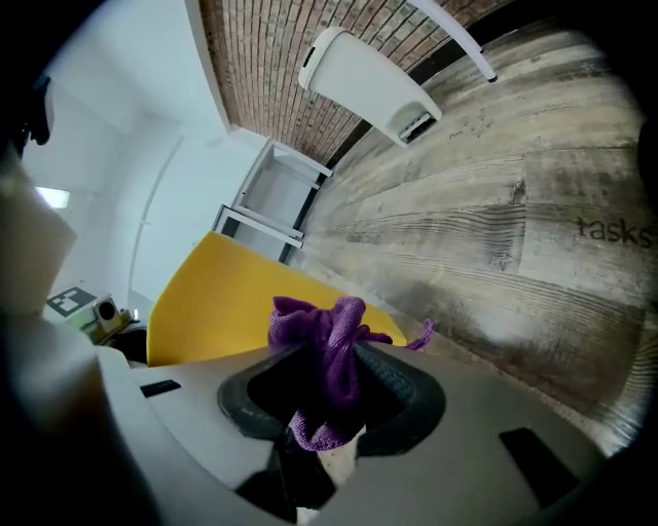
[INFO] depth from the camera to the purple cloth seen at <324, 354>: 0.095 metres
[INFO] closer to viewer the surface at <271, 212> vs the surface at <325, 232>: the surface at <325, 232>
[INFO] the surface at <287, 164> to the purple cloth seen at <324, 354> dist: 2.110 metres
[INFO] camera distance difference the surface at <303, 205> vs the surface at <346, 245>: 1.399 metres
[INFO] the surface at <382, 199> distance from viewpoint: 0.442 metres
